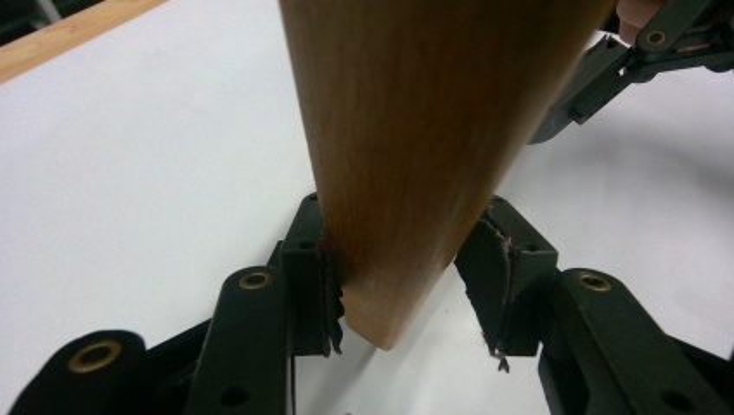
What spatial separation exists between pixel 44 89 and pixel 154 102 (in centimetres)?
8.4

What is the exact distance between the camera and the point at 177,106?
26.7 cm

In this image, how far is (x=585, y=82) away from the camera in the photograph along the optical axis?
13.0cm

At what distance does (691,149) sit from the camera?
26.5cm

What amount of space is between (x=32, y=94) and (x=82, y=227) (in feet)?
0.469

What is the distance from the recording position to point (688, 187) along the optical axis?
241 mm

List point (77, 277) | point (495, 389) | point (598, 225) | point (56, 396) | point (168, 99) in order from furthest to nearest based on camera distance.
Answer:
1. point (168, 99)
2. point (598, 225)
3. point (77, 277)
4. point (495, 389)
5. point (56, 396)

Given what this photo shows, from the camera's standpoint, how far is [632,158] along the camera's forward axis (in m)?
0.257

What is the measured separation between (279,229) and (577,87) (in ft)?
0.504

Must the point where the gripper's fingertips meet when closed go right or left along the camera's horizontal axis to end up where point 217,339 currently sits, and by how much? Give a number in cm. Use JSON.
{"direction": "left", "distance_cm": 3.2}

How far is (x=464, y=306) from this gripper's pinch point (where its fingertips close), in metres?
0.090

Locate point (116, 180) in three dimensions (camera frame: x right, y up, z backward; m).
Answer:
(-0.149, 0.016, -0.222)

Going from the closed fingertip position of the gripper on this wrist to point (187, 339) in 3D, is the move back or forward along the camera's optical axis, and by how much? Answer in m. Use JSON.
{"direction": "back", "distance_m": 0.048}

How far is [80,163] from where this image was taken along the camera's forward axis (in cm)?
23.0

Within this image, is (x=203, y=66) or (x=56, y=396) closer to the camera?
(x=56, y=396)

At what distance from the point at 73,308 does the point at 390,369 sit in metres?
0.150

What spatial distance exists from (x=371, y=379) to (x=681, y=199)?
0.733ft

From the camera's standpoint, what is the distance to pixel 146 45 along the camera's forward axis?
1.030 ft

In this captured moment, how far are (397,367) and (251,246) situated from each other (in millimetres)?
96

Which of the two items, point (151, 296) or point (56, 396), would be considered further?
point (151, 296)

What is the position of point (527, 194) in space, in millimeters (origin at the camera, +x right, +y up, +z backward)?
(99, 8, -232)

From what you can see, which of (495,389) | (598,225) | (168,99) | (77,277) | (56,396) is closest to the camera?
(56,396)

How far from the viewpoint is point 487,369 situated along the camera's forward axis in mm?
166

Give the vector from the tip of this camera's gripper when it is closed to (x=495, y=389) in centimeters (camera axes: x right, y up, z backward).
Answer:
(4.6, -7.1, -4.7)

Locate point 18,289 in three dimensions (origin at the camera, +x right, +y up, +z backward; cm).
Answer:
(-16.7, -3.9, -17.9)

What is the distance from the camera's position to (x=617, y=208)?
228 millimetres
